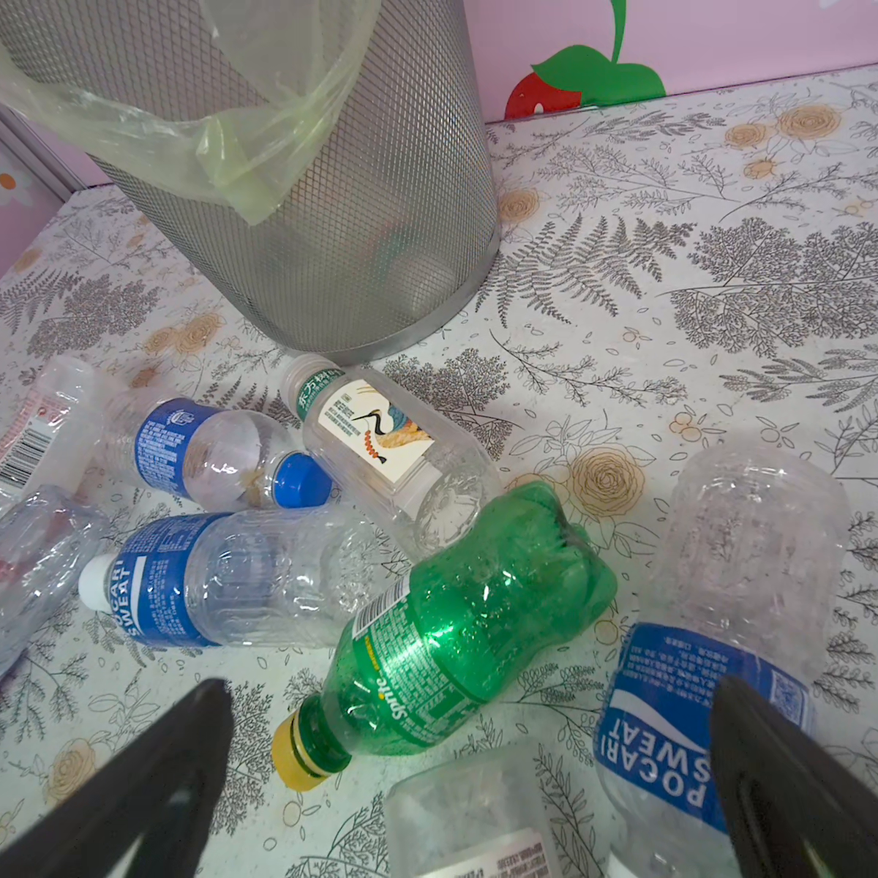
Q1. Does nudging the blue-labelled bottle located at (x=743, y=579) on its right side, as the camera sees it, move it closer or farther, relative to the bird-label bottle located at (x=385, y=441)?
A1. closer

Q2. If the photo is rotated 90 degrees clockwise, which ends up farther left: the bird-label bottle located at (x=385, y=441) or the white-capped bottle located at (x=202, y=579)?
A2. the white-capped bottle

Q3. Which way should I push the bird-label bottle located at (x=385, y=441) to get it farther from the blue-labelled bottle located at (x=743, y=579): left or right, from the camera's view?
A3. left

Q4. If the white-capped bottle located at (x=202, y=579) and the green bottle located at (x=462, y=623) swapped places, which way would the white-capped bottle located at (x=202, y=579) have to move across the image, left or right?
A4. right

